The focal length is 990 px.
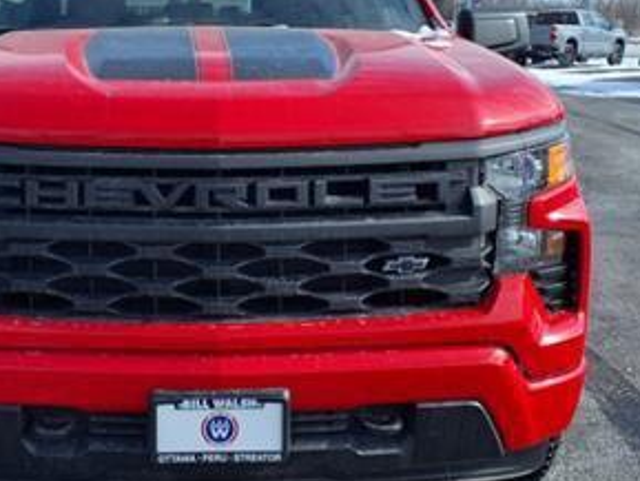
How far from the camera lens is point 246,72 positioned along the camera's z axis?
2.45 meters

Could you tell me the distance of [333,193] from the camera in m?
2.31

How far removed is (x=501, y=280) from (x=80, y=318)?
39.4 inches

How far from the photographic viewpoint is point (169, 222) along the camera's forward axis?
2.24m

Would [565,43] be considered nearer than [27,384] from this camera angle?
No

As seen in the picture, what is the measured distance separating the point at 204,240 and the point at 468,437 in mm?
785

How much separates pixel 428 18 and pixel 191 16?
912 millimetres

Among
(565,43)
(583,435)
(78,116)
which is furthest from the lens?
(565,43)

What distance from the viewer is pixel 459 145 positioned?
2356mm

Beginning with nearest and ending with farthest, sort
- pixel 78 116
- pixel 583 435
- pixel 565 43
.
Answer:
pixel 78 116
pixel 583 435
pixel 565 43

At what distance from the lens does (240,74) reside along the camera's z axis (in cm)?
243

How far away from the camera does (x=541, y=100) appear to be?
260 centimetres

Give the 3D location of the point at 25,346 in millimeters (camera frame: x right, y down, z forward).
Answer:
(-675, 245, 2232)

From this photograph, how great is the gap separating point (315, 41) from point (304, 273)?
891 mm

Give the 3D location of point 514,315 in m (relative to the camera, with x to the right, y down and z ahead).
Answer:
(0.45, 0.17, 2.43)

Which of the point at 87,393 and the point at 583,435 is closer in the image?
the point at 87,393

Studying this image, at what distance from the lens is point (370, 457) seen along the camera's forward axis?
238cm

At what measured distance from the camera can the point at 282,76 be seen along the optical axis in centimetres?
244

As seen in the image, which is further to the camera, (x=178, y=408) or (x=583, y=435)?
(x=583, y=435)

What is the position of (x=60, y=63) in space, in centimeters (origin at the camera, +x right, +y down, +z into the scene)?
(-67, -46, 250)

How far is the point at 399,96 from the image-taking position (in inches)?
93.9

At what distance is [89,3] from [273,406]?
73.7 inches

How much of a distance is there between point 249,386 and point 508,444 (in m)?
0.66
